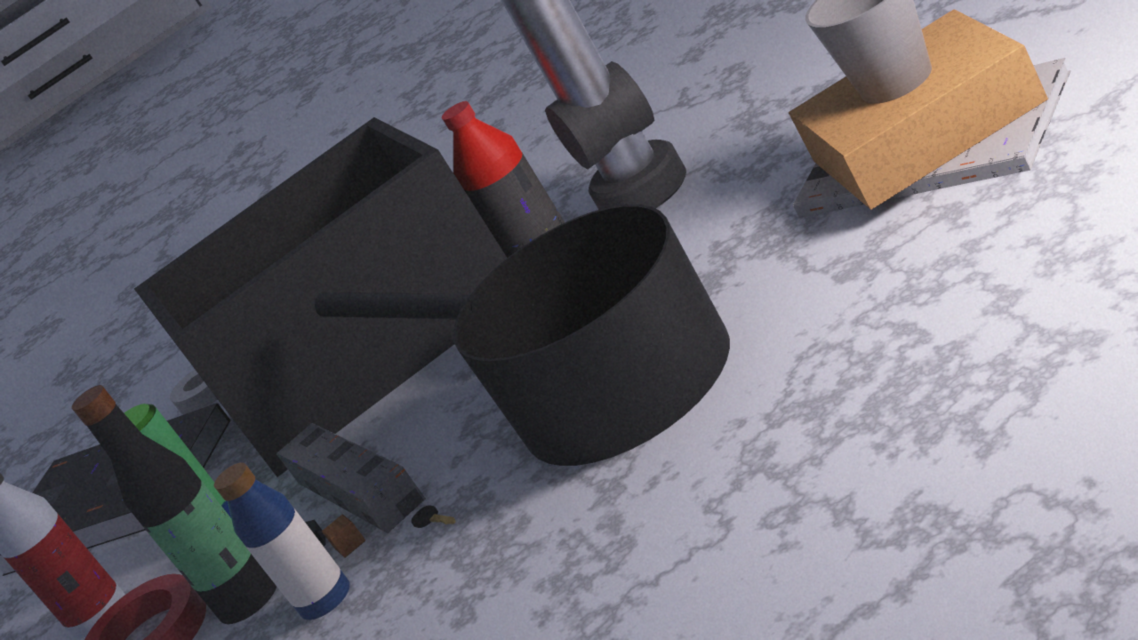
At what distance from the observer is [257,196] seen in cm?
240.0

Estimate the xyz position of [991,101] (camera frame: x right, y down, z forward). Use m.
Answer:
(0.351, -0.181, 1.483)

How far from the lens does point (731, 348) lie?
1459mm

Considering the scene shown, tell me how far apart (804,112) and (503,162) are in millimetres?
303

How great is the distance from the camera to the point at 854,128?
1503 mm

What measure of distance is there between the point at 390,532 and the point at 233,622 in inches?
6.08

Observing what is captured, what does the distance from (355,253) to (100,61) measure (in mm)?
1951

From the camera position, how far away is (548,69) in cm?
169.2

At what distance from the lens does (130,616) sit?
5.195ft

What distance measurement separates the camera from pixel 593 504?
1.376m

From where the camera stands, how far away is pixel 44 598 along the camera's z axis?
1.605 metres

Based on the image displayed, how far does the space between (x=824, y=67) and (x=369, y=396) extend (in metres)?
0.567

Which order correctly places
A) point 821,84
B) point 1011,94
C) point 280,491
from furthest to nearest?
point 821,84, point 280,491, point 1011,94

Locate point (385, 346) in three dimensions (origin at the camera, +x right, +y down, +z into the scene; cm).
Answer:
(-17.5, 2.5, 169.9)

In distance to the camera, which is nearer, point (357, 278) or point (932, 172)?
point (932, 172)

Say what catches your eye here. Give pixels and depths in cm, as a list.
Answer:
- key [429,516]: 147.8 cm
- pot [597,365]: 137.2 cm

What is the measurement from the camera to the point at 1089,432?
114.9 cm

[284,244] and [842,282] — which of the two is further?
[284,244]
